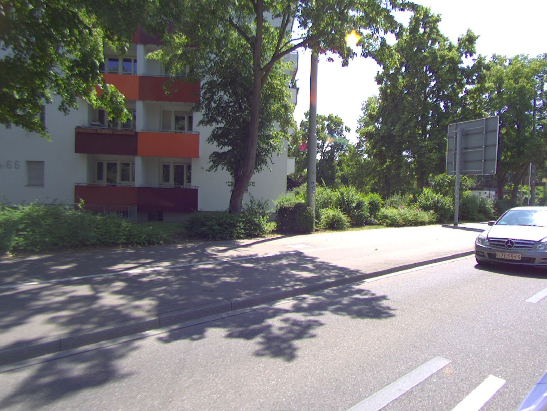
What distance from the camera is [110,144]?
664 inches

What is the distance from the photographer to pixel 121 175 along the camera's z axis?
59.7ft

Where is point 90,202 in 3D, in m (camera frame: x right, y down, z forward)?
(-8.91, -0.13, 16.87)

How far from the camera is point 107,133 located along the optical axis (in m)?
16.8

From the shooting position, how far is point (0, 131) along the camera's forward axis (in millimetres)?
16883

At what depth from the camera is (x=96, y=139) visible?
16809 millimetres

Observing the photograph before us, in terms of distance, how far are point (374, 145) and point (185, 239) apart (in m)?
23.7

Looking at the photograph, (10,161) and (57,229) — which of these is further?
(10,161)

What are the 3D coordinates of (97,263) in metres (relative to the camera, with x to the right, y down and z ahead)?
(-3.41, 1.08, 6.71)

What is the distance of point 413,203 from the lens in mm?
19572

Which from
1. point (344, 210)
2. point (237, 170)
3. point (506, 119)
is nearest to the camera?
point (237, 170)

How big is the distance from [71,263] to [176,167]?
12230mm

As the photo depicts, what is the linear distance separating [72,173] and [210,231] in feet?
35.5

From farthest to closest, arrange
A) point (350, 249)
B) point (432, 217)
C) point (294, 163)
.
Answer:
point (294, 163) > point (432, 217) > point (350, 249)

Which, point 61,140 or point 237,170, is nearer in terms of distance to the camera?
point 237,170

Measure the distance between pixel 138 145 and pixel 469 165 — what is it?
17.9 m

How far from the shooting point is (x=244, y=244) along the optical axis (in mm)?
9410

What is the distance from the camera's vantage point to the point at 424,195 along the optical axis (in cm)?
2037

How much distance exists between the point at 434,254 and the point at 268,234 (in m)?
5.14

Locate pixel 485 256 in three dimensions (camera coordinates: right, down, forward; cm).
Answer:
(504, 115, 790)

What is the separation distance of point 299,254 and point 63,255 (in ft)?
16.7

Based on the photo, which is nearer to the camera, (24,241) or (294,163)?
(24,241)

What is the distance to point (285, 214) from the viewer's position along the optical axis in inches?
500
